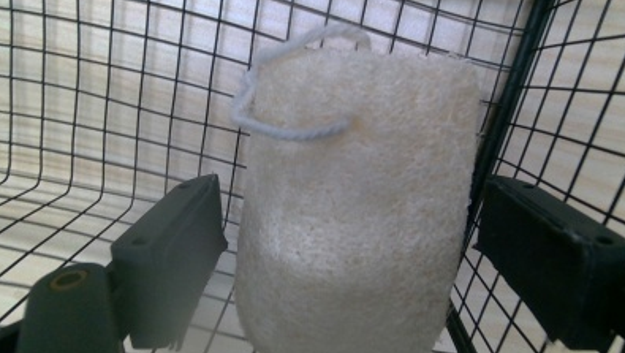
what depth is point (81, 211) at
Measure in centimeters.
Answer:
15.1
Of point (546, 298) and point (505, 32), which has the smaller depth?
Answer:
point (546, 298)
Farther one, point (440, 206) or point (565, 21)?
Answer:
point (565, 21)
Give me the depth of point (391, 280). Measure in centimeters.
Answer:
7.8
